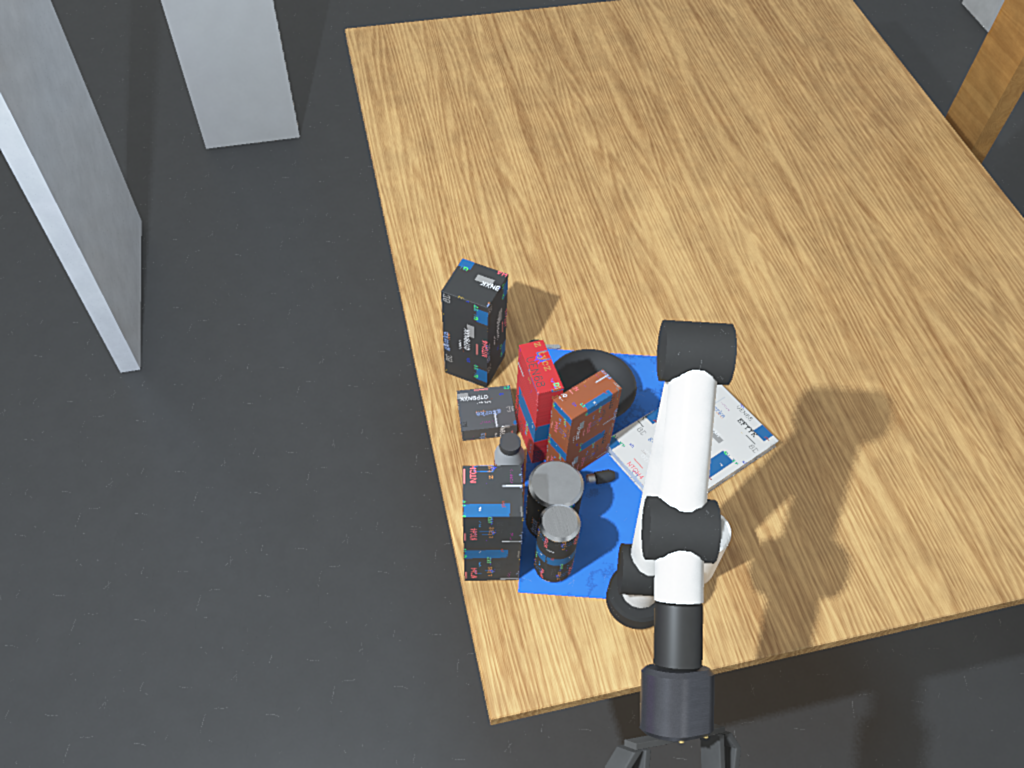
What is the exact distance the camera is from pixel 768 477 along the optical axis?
135.3 centimetres

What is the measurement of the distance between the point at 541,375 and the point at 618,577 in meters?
0.283

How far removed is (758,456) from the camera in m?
1.367

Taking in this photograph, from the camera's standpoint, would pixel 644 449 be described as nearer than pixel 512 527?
No

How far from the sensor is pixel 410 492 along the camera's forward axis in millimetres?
2083

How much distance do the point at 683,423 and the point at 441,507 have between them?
1.237 meters

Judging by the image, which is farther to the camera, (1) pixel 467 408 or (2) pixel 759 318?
(2) pixel 759 318

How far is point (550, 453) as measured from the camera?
4.322ft

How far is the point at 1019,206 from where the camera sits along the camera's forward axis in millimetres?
2708

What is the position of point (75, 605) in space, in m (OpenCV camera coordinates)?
(-0.914, 0.464, 1.902)

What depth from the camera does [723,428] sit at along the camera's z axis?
54.27 inches

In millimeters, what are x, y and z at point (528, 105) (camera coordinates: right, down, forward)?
(34, -567, 1849)

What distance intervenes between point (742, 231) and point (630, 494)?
60.1 centimetres

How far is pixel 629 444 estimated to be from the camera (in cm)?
135.7

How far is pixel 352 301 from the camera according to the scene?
241.3cm

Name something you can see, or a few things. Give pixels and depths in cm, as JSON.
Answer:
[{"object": "can", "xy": [552, 490], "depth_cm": 120.2}]

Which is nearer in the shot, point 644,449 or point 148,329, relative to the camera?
point 644,449

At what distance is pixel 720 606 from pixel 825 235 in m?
0.768
